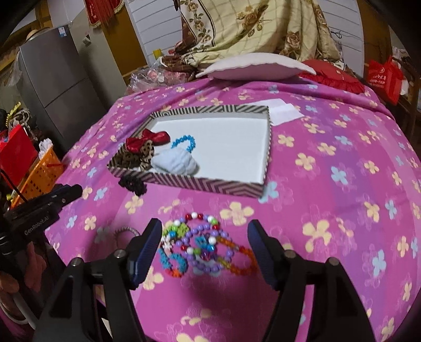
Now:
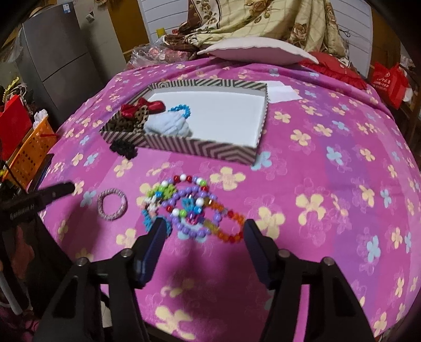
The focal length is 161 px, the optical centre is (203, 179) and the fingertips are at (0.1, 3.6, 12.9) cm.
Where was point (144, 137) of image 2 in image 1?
[152, 175]
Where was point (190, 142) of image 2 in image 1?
[198, 181]
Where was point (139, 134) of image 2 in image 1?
[147, 172]
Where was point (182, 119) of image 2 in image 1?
[188, 155]
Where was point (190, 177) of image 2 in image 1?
[201, 215]
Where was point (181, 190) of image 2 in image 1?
[193, 229]
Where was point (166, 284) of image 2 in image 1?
[185, 314]
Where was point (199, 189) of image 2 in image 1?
[211, 227]
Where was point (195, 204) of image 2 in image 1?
[208, 242]
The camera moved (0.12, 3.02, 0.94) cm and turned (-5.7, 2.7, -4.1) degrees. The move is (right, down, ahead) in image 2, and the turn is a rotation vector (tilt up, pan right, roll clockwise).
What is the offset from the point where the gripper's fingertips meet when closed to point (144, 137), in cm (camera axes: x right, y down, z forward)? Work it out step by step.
In image 1: (152, 175)
Lens distortion: too large to triangulate
Depth ≈ 25.0 cm
Right of the camera ≈ -9.8 cm
Down from the camera ≈ -7.0 cm
From the fingertips = (right, down, depth) − fingertips = (-9.8, -7.0, 25.0) − (0.1, 3.6, 12.9) = (-9.9, -10.6, 12.1) cm
If I closed now, would that point be between the fingertips? no
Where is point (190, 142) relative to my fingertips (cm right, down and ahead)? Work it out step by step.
In image 1: (198, 181)
Lens distortion: small
With the camera's turn undone = (198, 181) rotated by (5.7, -2.7, 4.1) degrees = (191, 164)
Disparity in y = 164 − 142 = 22 px
Pixels from centre = 164 − 179 = -15 px
Depth = (focal length × move down − pixels from centre × move ahead) ÷ disparity = (161 × 3.02 − (-15) × 0.94) ÷ 22 = (486.22 − (-14.1)) ÷ 22 = 500.32 ÷ 22 = 22.7 cm
Right of the camera = (x − centre x) × depth ÷ focal length = (190 − 203) × 22.7 ÷ 161 = -1.8 cm
Down from the camera = (y − centre y) × depth ÷ focal length = (142 − 179) × 22.7 ÷ 161 = -5.2 cm
From the fingertips = (right, down, depth) − fingertips = (-1.8, -5.2, 22.7) − (0.1, 3.6, 12.9) = (-1.9, -8.8, 9.8) cm
If I closed now, would that point be between the fingertips? no
